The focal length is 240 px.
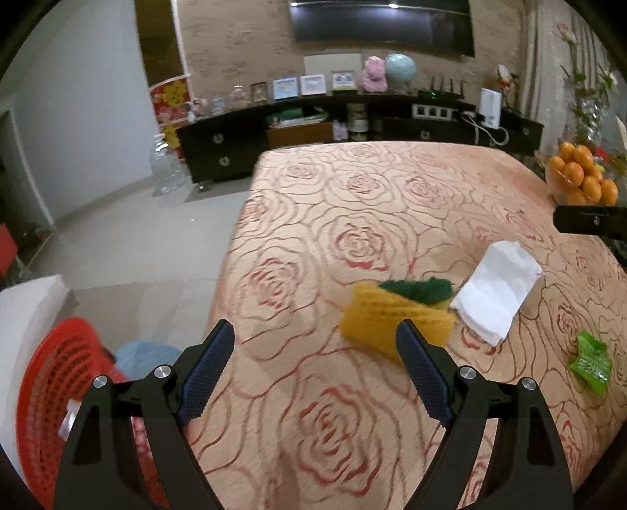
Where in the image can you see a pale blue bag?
(147, 355)

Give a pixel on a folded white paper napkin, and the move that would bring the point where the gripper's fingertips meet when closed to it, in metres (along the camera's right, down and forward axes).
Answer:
[496,288], offset (0.171, -0.009, 0.049)

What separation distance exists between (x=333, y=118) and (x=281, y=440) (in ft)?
4.83

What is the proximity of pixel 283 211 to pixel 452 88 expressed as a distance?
5.226 feet

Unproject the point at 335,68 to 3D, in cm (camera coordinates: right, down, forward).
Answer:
(13.8, -124.3, 119.7)

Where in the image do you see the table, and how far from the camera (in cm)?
(353, 188), 34.9 cm

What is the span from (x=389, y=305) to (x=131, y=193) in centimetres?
235.4

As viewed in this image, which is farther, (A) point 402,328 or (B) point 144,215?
(B) point 144,215

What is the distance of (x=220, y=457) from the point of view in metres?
0.12

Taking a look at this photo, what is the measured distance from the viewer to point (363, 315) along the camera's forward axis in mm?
163

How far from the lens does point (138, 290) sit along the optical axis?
2.680 feet

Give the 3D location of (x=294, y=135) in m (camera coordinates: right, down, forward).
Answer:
(-0.106, -0.684, 1.198)

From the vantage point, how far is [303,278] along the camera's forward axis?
0.759ft

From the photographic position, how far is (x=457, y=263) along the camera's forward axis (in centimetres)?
22.3

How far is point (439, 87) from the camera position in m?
1.07

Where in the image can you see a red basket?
(59, 392)

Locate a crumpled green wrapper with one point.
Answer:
(592, 363)

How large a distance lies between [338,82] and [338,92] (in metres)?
0.07

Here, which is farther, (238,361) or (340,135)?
(340,135)

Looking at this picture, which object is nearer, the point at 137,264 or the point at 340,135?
the point at 137,264

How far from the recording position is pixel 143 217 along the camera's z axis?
50.38 inches

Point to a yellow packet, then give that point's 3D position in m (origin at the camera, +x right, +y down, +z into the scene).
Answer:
[376, 318], at (0.043, 0.039, 0.158)

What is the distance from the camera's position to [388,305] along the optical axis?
0.507 feet
